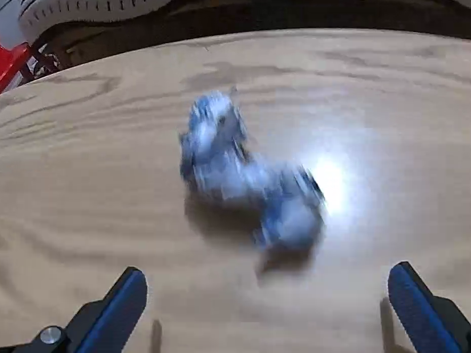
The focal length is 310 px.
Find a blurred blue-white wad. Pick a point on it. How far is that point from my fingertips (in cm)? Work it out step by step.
Where the fingertips would meet: at (271, 269), depth ≈ 12.9 cm
Blurred blue-white wad: at (247, 182), depth ≈ 11.7 cm
Forward = object depth - fingertip depth = 11.7 - 12.9 = -1.2 cm
Right of the fingertips ≈ -0.9 cm
Down from the fingertips ≈ -3.7 cm
Straight-line distance = √(forward² + right² + down²) = √((-1.2)² + (-0.9)² + (-3.7)²) = 4.0 cm
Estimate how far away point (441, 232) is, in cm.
11.9
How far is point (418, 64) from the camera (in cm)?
17.7
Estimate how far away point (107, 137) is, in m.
0.17
